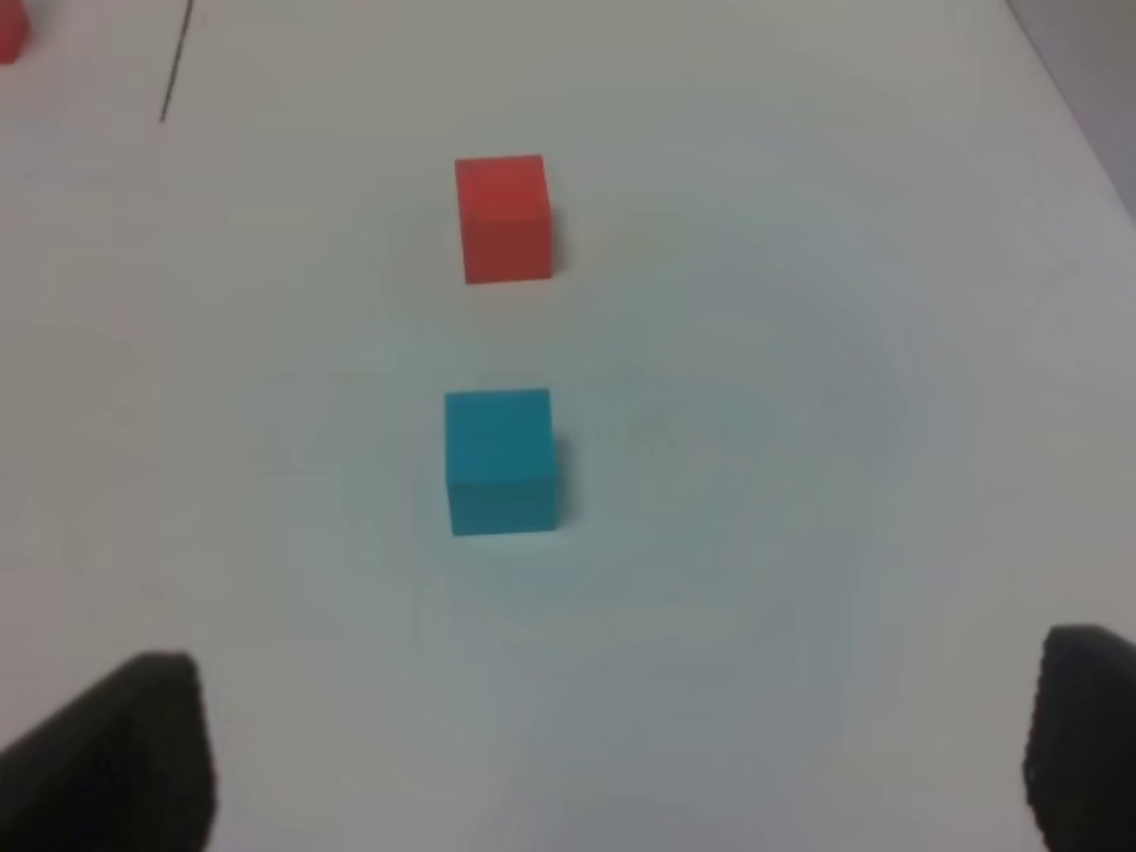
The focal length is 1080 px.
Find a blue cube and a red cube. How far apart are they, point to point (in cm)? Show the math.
Blue cube: pixel (499, 458), depth ≈ 39.8 cm
Red cube: pixel (506, 217), depth ≈ 48.3 cm
Difference in the image plane ≈ 10.5 cm
Depth difference = 48.3 - 39.8 = 8.5 cm
Total distance = √(difference in the image plane² + depth difference²) = √(10.5² + 8.5²) = 13.5 cm
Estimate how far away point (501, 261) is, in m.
0.51
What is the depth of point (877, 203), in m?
0.57
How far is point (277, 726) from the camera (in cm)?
37.9
